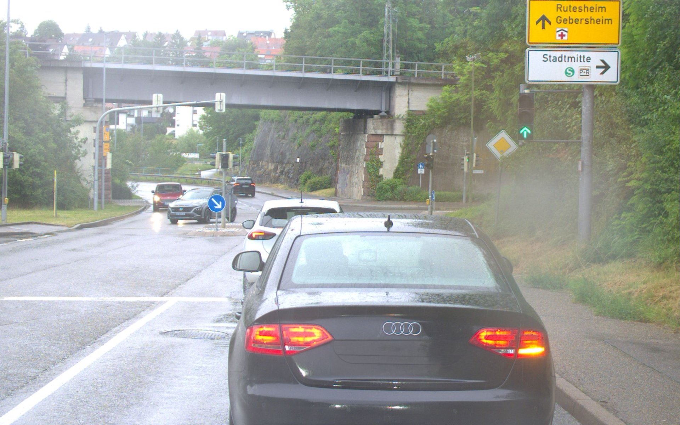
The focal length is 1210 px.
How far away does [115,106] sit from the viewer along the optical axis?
7615 cm

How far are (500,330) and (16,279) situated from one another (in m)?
16.6

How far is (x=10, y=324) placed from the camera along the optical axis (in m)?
13.7

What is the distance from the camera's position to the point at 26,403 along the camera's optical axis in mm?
8648

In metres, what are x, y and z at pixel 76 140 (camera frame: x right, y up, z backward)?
(-14.21, 3.66, -66.05)

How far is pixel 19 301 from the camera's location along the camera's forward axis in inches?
663

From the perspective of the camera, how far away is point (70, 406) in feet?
28.2

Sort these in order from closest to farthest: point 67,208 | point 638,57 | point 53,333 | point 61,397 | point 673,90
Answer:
point 61,397
point 53,333
point 673,90
point 638,57
point 67,208

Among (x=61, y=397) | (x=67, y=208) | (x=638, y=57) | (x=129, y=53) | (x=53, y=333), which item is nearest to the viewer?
(x=61, y=397)

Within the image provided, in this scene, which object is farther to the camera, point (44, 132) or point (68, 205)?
point (44, 132)

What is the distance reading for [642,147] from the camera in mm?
21335

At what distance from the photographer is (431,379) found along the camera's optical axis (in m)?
5.83

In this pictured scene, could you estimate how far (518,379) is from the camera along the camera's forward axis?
5.76 m

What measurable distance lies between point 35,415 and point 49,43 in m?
69.3

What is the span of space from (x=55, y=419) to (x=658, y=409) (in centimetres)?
410

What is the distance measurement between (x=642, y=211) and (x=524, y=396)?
610 inches

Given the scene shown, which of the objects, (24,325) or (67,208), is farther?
(67,208)

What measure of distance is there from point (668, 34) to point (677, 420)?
1368cm

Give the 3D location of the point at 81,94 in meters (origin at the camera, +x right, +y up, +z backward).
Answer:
(-15.98, 7.06, -75.63)

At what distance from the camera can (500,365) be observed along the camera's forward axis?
18.9 ft

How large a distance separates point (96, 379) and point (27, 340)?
2788 mm

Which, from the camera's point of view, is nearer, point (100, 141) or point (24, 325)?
point (24, 325)

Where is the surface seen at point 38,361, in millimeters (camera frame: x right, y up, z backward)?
(-2672, -1357, -10848)
